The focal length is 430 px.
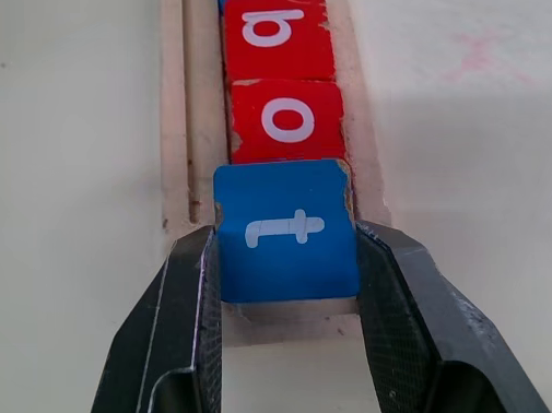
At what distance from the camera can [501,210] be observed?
12.3 centimetres

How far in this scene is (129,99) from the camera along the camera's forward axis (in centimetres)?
12.8

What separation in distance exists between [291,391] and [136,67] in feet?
0.342

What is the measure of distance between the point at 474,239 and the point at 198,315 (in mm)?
85

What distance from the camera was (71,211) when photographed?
0.116m

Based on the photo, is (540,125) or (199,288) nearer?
(199,288)

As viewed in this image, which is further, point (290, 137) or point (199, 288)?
point (290, 137)

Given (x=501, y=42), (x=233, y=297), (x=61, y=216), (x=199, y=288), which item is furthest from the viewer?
(x=501, y=42)

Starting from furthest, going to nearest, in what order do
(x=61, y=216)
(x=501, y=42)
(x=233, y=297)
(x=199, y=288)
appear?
(x=501, y=42)
(x=61, y=216)
(x=233, y=297)
(x=199, y=288)

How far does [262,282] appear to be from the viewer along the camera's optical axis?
0.093 meters

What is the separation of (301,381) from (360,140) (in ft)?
0.217

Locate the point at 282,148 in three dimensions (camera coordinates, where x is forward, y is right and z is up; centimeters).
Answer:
(11.8, 0.2, 1.6)

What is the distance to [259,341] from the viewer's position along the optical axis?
4.12 inches

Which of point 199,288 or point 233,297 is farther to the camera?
point 233,297

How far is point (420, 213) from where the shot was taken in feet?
0.396

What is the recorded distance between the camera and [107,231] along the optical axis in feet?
0.377

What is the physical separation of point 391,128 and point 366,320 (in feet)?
0.205

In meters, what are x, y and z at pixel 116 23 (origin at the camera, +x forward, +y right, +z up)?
(0.137, -0.052, 0.060)

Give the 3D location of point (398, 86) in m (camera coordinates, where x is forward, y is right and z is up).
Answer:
(0.134, 0.037, 0.037)

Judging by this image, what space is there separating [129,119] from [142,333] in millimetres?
81

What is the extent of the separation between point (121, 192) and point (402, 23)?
10.4 cm

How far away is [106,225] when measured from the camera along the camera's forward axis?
115 millimetres

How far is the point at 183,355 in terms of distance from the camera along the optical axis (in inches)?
2.33
